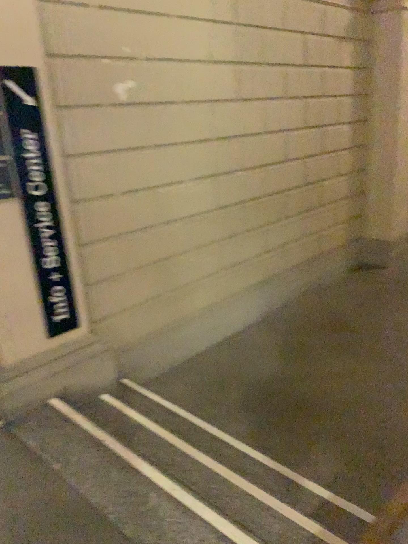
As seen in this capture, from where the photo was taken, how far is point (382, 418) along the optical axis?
2.96 metres

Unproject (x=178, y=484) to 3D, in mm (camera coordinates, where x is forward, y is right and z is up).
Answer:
(2133, -123, -1004)

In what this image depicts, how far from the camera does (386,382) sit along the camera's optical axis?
3.33m

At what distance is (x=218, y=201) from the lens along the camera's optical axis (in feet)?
12.6

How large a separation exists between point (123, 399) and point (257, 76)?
284cm

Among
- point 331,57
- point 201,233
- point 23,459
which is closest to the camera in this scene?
point 23,459

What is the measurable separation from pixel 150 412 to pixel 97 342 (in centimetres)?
57

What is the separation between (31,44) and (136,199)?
3.84 feet

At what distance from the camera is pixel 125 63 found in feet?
9.68

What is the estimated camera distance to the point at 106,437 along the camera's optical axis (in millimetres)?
2293

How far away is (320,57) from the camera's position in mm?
4574

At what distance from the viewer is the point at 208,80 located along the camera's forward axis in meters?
3.50

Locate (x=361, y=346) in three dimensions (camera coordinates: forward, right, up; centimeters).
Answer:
(385, 132, -64)

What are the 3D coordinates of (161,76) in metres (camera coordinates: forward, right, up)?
(3.18, -0.30, 1.36)

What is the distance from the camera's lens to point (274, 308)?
184 inches

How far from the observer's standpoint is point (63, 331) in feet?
9.23

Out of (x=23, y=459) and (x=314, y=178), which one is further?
(x=314, y=178)

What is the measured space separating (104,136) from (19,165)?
69cm

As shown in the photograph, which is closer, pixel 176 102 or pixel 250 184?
pixel 176 102

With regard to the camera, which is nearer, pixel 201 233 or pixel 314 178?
pixel 201 233

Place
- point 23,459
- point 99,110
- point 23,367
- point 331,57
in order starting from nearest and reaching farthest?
point 23,459 → point 23,367 → point 99,110 → point 331,57

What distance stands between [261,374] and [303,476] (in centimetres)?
114

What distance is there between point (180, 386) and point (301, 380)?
92 cm
